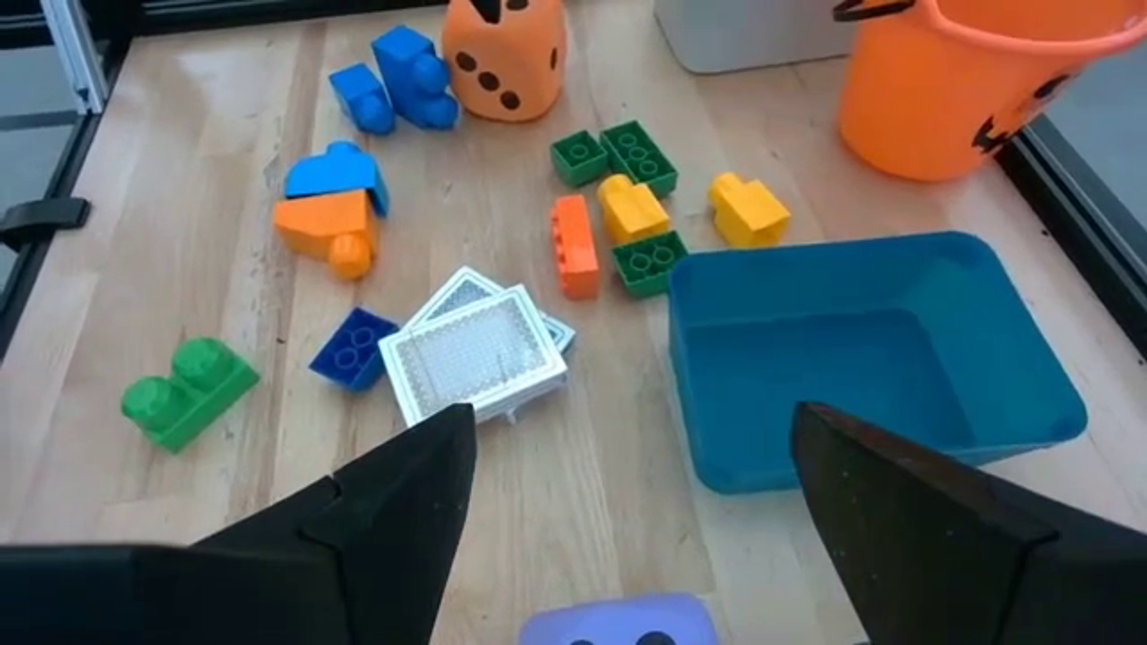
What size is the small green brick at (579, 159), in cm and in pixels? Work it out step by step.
Real size ≈ 4.0 cm
Endpoints: (568, 136), (591, 181)
Apparent size = √((591 - 568)² + (181 - 136)²) = 51 px
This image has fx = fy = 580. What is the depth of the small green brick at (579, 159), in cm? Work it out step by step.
Distance from the camera = focal length × real size / apparent size = 580 × 4.0 / 51 = 45.5 cm
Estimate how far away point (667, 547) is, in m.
0.305
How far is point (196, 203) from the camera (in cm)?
43.9
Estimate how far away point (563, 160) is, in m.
0.423
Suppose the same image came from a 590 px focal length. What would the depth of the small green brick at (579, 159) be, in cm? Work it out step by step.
Distance from the camera = focal length × real size / apparent size = 590 × 4.0 / 51 = 46.3 cm
